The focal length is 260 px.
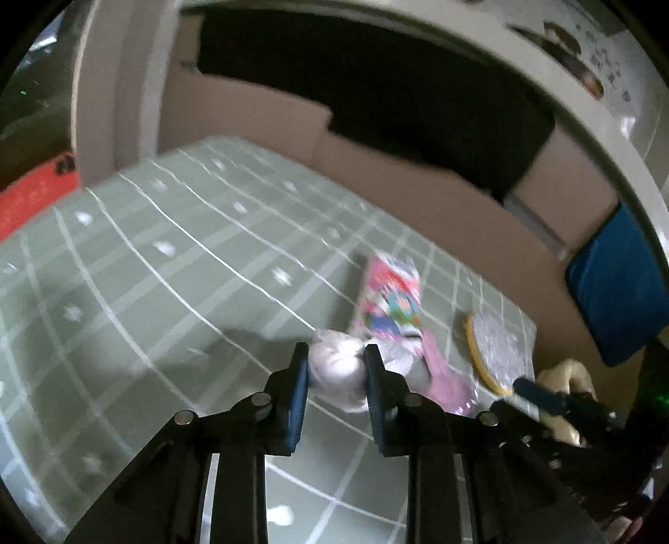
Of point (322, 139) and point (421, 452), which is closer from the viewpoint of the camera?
point (421, 452)

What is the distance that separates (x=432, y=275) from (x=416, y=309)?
0.113m

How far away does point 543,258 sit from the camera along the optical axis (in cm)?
30.4

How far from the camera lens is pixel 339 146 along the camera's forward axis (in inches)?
14.11

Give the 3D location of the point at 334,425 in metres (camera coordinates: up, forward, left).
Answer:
(-0.089, 0.142, 0.000)

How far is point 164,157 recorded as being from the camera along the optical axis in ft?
0.861

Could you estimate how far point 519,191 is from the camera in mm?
277

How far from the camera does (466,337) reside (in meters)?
0.250

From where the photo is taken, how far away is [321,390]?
106mm

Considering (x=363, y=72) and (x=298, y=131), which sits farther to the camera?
(x=298, y=131)

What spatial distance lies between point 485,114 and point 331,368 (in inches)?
13.36

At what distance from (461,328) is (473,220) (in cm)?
17.3

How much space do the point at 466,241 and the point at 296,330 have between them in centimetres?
30.2

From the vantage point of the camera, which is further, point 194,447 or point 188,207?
point 188,207

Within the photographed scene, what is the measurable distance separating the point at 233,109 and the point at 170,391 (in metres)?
0.488

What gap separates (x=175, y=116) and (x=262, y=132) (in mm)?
297

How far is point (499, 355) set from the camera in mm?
233

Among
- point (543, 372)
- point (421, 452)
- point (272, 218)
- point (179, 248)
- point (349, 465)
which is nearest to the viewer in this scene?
point (421, 452)

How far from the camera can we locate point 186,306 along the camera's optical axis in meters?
0.155

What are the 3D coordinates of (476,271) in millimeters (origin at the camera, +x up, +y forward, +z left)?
(18, 370, -228)

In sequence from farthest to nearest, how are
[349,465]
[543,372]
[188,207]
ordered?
[543,372] > [188,207] > [349,465]

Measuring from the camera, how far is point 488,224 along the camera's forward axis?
0.324 m

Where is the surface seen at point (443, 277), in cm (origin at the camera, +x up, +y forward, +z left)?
(0.7, 31.6, -14.1)
